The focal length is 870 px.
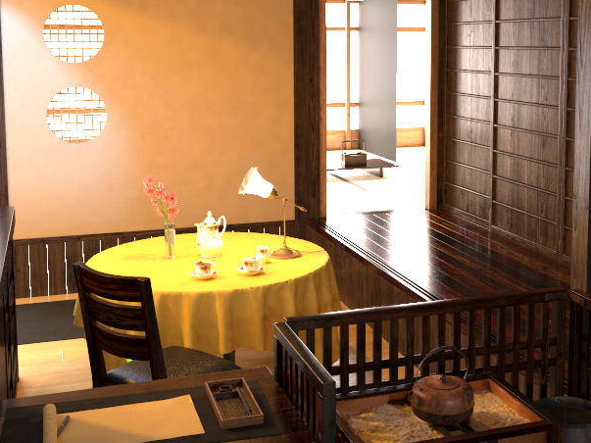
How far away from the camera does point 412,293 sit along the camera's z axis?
508cm

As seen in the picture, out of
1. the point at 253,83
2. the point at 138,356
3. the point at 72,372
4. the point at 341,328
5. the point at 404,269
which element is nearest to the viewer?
the point at 341,328

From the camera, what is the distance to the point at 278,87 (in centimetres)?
685

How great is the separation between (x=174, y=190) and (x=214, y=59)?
106 cm

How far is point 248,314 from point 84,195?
2.76 meters

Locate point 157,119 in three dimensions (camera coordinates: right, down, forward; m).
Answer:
(-1.05, -0.78, 6.65)

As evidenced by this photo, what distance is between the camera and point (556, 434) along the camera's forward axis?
263 centimetres

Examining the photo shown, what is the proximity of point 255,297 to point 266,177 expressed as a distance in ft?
9.12

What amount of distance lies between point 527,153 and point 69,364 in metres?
3.27

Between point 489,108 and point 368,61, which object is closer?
point 489,108

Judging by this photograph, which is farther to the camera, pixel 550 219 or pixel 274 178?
pixel 274 178

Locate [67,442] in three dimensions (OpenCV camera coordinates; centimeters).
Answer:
(-62, 60, 252)

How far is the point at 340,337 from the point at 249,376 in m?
0.35

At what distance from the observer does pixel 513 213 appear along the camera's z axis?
621cm

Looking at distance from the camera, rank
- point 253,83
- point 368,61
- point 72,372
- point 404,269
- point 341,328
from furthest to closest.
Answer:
1. point 368,61
2. point 253,83
3. point 404,269
4. point 72,372
5. point 341,328

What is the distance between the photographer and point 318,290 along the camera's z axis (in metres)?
4.61

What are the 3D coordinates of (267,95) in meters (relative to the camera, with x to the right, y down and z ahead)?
(-0.22, -0.99, 6.84)

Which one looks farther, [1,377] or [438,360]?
[1,377]

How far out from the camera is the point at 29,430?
8.52ft

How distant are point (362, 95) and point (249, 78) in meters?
4.76

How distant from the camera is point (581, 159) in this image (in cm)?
331

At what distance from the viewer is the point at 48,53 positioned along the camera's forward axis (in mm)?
6350

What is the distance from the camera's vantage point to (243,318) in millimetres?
4300
